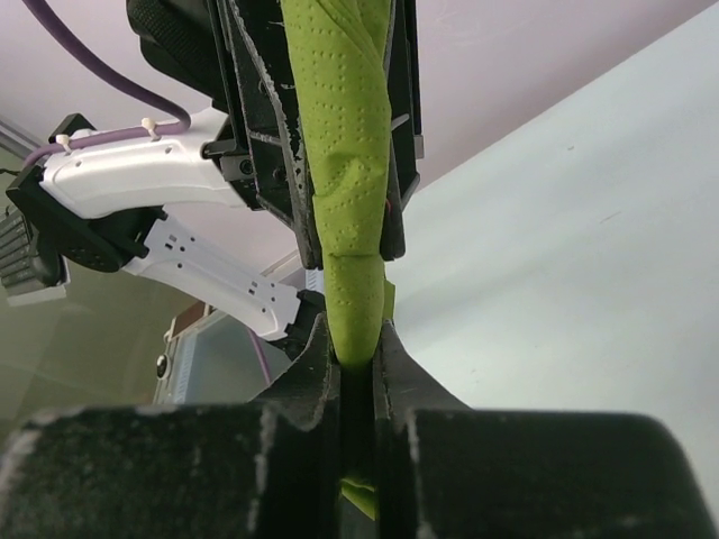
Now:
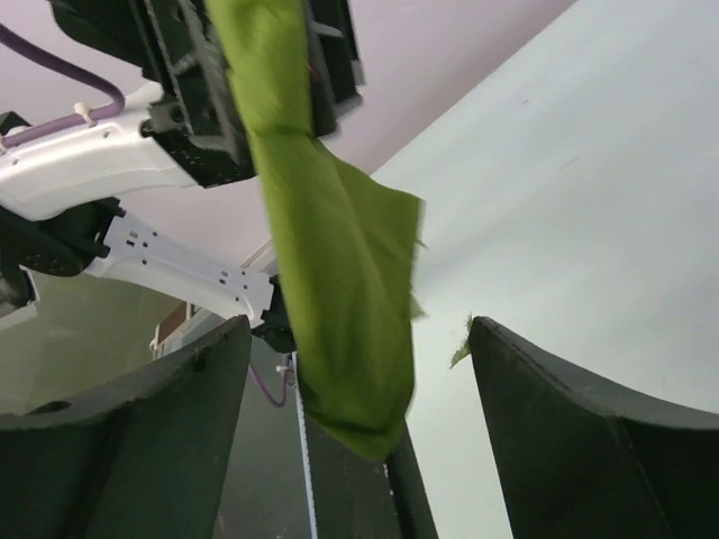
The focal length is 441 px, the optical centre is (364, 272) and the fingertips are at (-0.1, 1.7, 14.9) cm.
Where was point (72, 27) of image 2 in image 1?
[154, 57]
